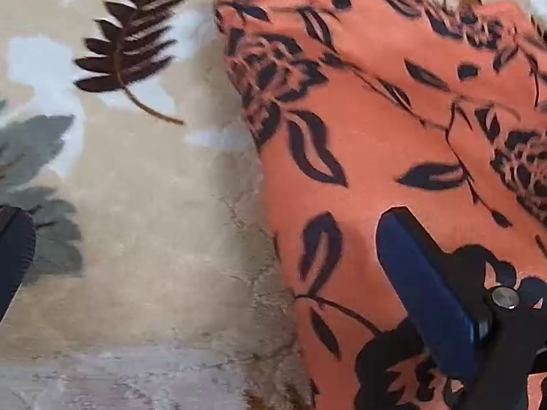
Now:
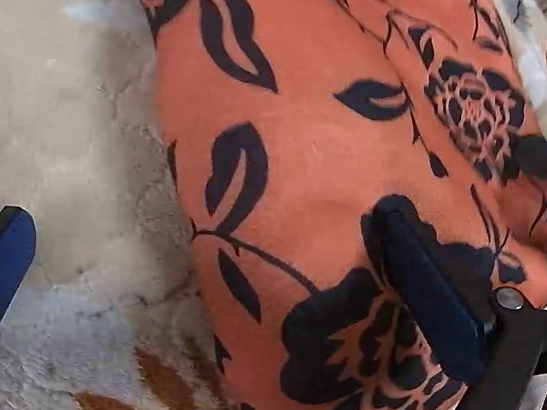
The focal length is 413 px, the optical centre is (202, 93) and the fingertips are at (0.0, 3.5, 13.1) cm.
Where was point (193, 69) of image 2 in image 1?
[286, 176]
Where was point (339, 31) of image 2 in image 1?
[400, 129]
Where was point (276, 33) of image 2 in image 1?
[346, 140]
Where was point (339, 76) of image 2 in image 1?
[401, 165]
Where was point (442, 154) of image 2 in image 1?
[505, 211]
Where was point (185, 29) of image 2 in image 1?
[279, 147]
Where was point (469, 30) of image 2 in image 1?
[530, 98]
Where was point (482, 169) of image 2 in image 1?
out of view
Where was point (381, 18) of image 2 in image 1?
[445, 108]
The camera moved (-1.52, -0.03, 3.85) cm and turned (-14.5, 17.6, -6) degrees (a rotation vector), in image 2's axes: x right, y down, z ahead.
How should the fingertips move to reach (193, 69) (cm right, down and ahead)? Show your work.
Match in image 1: (286, 176)
Lens distortion: small
Corrected for the turn = (286, 176) rotated by (14.5, -17.6, 6) degrees = (154, 71)
Shift in x = 154 − 193 = -39 px
Pixels from centre = 154 − 202 = -48 px
Depth = (focal length × move right − pixels from centre × move ahead) / shift = (413 × (-1.52) − (-48) × 3.85) / (-39) = (-627.76 − (-184.8)) / (-39) = -442.96 / (-39) = 11.4 cm
Right of the camera = (x − centre x) × depth / focal length = (193 − 202) × 11.4 / 413 = -0.2 cm
Down from the camera = (y − centre y) × depth / focal length = (69 − 93) × 11.4 / 413 = -0.7 cm
From the fingertips = (right, down, depth) − fingertips = (-0.2, -0.7, 11.4) − (0.0, 3.5, 13.1) = (-0.2, -4.2, -1.7) cm
Is that point where the fingertips would close? no
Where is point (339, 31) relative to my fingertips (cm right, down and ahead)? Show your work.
Match in image 1: (400, 129)
Lens distortion: too large to triangulate
Estimated depth ≈ 12.1 cm
Right of the camera ≈ 4.2 cm
Down from the camera ≈ -1.9 cm
From the fingertips = (right, down, depth) − fingertips = (4.2, -1.9, 12.1) − (0.0, 3.5, 13.1) = (4.2, -5.4, -1.0) cm
Is that point where the fingertips would close? no
